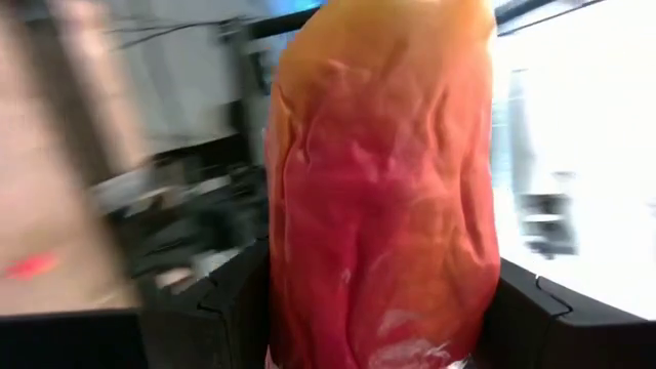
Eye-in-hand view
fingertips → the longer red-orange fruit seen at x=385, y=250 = 0.05 meters
